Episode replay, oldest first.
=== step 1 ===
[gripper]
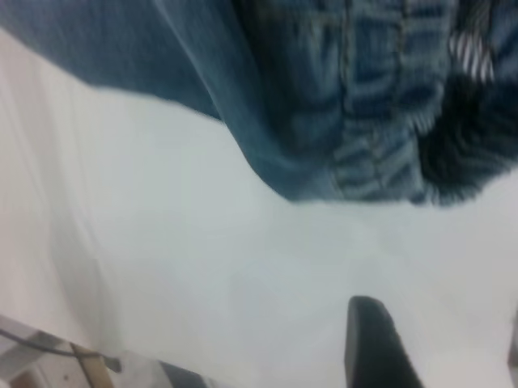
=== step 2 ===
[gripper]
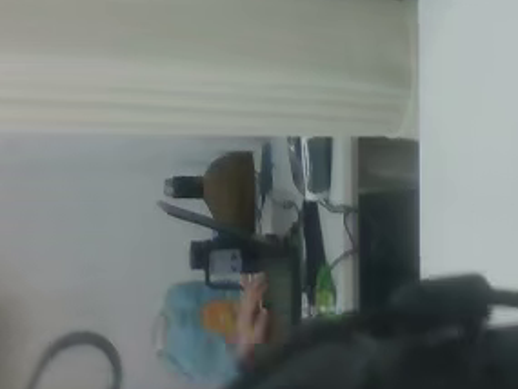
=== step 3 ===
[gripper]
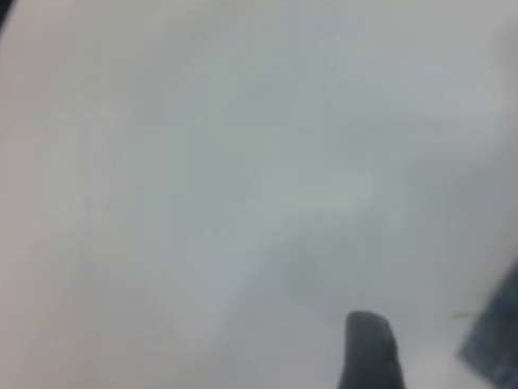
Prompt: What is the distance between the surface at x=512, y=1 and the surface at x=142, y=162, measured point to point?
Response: About 249 millimetres.

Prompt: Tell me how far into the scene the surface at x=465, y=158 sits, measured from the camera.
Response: About 287 millimetres.

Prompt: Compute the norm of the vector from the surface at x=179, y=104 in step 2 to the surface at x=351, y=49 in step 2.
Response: About 175 millimetres.

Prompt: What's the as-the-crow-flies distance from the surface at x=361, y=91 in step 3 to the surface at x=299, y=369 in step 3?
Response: About 143 millimetres.

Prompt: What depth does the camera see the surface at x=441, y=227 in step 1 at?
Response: About 230 millimetres.

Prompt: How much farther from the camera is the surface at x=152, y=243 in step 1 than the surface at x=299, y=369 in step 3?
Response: 81 millimetres.

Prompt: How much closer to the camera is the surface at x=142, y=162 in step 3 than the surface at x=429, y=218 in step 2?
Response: 511 millimetres.

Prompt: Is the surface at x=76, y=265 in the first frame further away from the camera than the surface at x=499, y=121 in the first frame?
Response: Yep.

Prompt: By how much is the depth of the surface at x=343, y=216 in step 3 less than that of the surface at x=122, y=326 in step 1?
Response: 186 millimetres.

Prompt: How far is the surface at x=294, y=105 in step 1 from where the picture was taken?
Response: About 216 millimetres.

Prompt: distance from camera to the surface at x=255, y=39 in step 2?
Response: About 1036 millimetres.

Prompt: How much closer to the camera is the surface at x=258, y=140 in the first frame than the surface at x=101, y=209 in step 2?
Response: 3335 millimetres.

